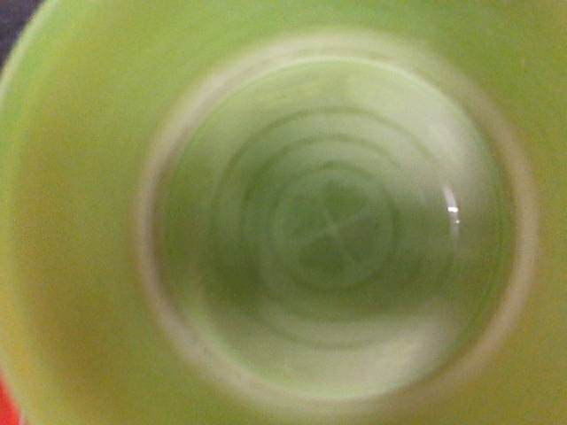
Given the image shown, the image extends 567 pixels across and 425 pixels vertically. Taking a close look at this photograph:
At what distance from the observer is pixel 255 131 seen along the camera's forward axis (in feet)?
0.44

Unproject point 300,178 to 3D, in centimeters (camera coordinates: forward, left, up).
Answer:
(13.3, -0.4, 0.9)

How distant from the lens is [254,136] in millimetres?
133

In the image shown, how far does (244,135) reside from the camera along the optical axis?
0.13 meters

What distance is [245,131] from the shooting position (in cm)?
13.3

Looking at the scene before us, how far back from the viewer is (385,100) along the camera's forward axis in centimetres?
13.2

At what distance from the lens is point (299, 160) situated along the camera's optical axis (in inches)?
5.24

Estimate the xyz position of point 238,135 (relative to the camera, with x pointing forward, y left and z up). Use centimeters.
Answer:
(13.3, 1.1, 1.9)

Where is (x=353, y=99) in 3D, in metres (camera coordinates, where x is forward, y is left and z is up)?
(0.132, -0.017, 0.028)

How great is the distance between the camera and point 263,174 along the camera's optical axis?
5.25 inches

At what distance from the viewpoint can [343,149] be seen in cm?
13.3

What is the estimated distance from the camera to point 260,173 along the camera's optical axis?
133 millimetres
